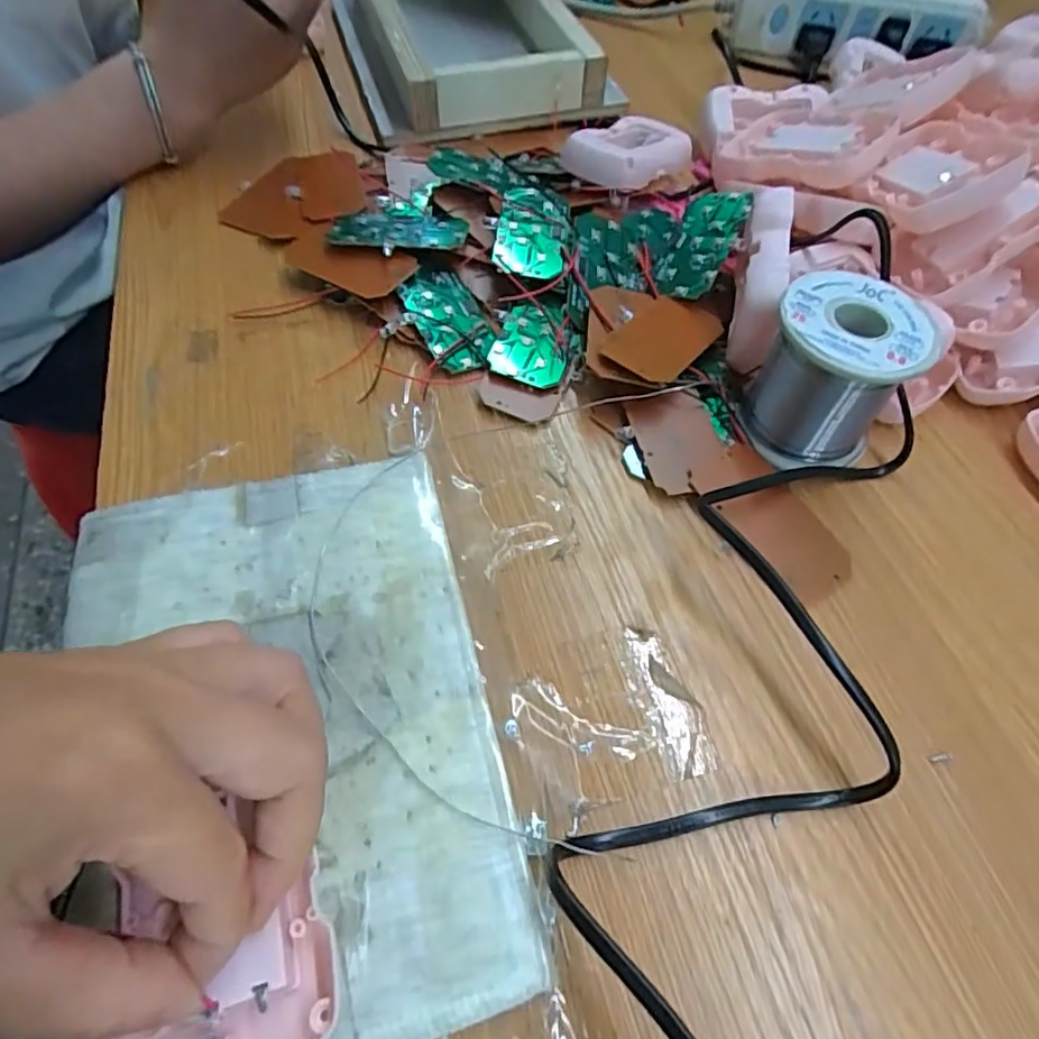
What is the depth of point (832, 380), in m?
0.252
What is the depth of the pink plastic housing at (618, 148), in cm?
39.0
